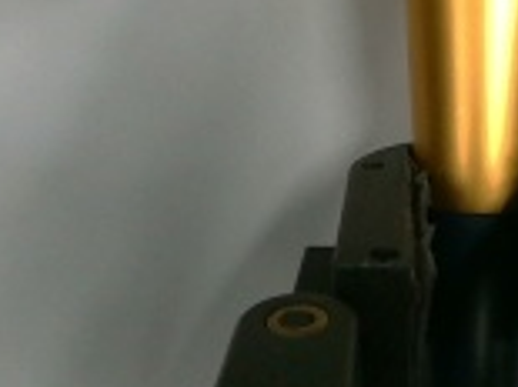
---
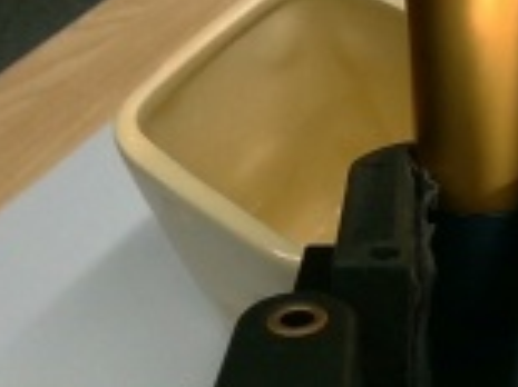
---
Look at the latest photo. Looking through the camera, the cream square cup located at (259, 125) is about 9.2 inches away.
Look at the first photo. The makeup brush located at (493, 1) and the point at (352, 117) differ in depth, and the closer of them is the makeup brush located at (493, 1).
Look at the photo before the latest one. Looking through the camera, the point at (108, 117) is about 4.9 inches away.
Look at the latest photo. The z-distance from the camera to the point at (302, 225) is 10.5 inches.
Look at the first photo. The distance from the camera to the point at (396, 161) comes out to 3.5 inches.
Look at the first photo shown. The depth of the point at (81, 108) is 4.9 inches.
